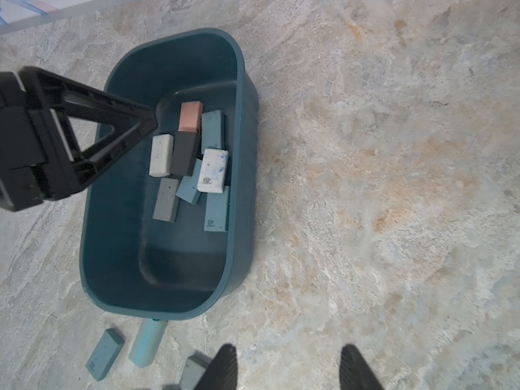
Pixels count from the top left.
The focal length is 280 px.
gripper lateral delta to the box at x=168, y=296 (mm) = 122 left
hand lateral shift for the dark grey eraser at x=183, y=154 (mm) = 117 left
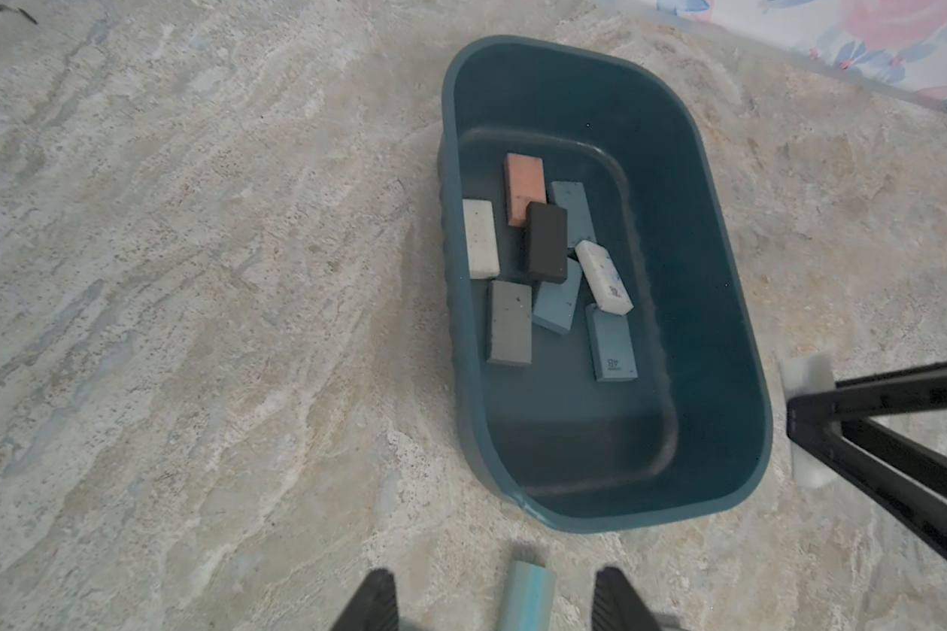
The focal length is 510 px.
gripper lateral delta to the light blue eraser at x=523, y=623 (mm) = 12 right
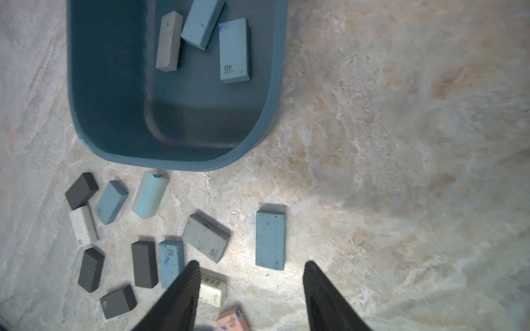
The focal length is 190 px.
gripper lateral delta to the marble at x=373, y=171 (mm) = 91 right
